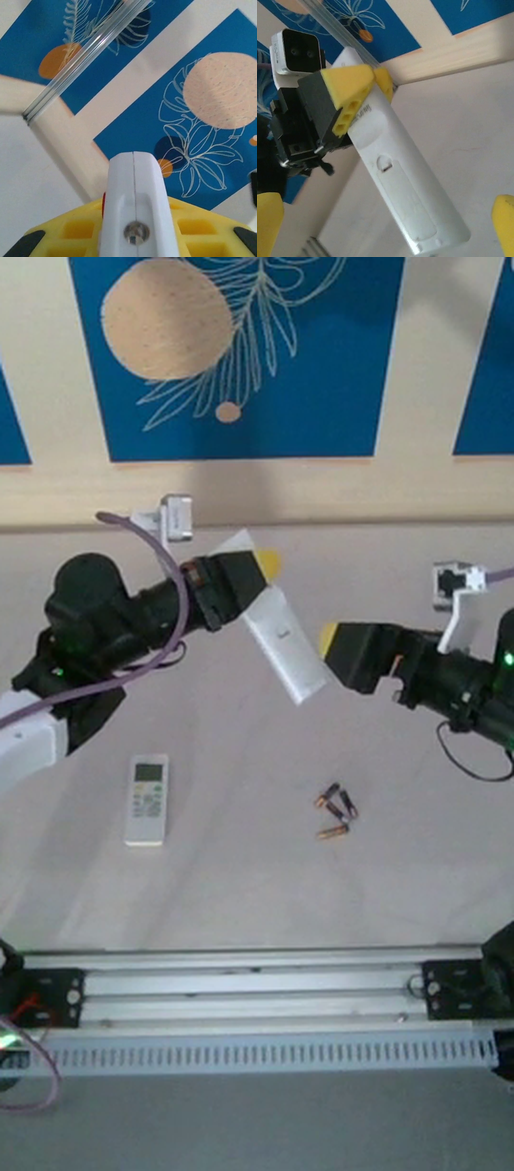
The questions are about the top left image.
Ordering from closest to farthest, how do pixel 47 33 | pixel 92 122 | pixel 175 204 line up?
1. pixel 175 204
2. pixel 47 33
3. pixel 92 122

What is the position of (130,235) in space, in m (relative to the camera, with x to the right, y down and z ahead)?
(0.001, 0.023, 0.044)

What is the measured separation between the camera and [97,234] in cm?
6.4

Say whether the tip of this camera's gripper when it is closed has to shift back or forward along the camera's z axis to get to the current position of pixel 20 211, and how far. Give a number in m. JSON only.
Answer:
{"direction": "forward", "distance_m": 0.395}

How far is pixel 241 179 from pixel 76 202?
1.646 ft

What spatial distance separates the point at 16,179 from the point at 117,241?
58.3cm

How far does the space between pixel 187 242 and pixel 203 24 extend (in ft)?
2.307

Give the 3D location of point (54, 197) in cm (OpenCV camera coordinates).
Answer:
(-20.7, 19.5, 59.7)

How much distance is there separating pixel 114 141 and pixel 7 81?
1.199 ft

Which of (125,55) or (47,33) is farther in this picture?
(125,55)

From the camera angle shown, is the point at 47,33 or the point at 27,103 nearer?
the point at 47,33

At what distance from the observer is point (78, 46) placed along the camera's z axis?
2.260 feet

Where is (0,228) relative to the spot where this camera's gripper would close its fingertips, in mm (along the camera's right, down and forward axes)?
(-263, 166, 336)

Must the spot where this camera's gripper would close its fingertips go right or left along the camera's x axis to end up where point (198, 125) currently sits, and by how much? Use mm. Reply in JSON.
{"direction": "right", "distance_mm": 212}

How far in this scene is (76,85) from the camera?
75.8 cm

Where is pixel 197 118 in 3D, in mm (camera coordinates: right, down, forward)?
(212, -31, 641)

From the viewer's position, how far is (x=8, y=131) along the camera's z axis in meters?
0.639

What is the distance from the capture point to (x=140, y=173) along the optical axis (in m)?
0.057

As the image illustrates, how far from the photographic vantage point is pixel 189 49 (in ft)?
2.113

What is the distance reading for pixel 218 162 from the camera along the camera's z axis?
0.625 metres

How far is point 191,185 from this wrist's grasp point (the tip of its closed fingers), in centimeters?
60.4

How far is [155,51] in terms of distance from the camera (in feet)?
2.210

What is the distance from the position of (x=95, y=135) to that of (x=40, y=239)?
68.5cm

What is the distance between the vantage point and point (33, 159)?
63.9 cm

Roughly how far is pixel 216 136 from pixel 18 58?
0.601 m

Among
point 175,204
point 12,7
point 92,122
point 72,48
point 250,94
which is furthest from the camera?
point 92,122

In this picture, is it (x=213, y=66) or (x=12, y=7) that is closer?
(x=12, y=7)
